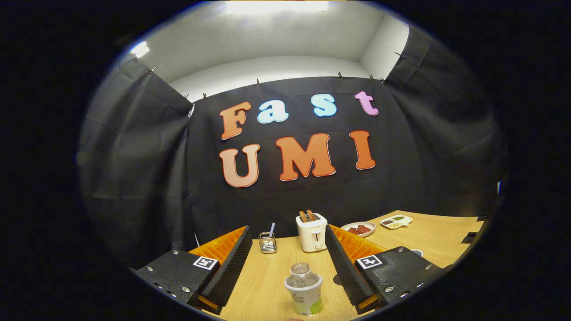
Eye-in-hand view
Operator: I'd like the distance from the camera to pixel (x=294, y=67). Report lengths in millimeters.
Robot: 1563 mm
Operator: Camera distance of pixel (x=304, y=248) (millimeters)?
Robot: 506 mm
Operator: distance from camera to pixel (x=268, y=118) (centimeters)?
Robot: 93.8 cm
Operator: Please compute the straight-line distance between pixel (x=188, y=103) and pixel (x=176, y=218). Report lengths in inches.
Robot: 44.7 in
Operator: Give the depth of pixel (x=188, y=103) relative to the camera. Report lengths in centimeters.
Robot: 100.7 cm
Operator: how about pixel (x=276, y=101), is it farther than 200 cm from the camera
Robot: no
